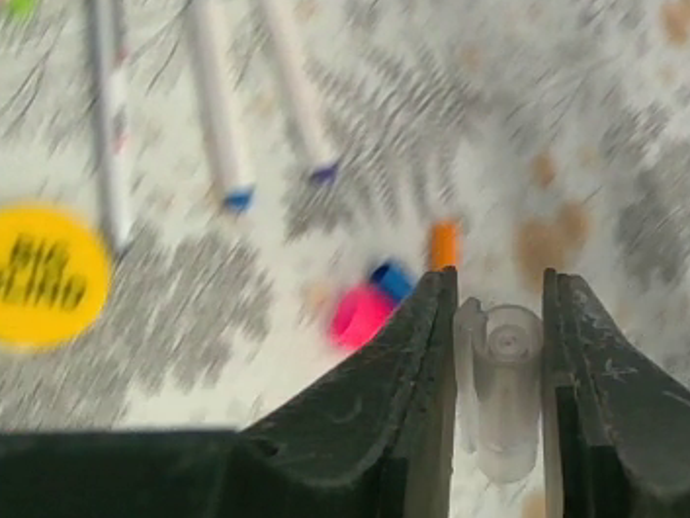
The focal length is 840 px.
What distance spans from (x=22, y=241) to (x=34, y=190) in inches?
0.84

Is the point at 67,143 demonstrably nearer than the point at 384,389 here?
No

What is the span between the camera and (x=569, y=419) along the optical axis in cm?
8.2

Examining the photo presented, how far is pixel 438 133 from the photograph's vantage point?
17.65 inches

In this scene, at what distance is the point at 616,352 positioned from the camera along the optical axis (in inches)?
3.83

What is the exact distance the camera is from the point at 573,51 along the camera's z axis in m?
0.537

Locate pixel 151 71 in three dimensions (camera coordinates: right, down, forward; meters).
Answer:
(-0.077, -0.077, 0.361)

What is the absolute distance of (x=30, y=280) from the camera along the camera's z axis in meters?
0.314

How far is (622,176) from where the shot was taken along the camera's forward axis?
0.540m

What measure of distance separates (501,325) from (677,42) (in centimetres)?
58.3

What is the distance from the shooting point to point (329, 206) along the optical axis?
0.398 meters

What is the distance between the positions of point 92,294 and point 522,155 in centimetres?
26.0

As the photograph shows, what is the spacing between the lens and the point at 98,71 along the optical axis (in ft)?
1.126

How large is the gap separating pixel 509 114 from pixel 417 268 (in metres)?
0.125

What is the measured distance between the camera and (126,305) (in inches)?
13.27

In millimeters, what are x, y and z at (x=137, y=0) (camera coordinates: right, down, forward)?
(-84, -107, 364)

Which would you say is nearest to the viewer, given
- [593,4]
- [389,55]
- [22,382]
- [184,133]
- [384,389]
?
[384,389]

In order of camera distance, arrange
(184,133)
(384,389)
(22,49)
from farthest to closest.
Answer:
(184,133) > (22,49) > (384,389)

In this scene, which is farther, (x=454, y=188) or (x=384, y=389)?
(x=454, y=188)

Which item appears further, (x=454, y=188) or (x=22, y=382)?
(x=454, y=188)

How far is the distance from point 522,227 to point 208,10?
8.19 inches

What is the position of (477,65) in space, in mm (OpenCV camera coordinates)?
(77, -112, 478)

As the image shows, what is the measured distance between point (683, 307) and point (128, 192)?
0.379m
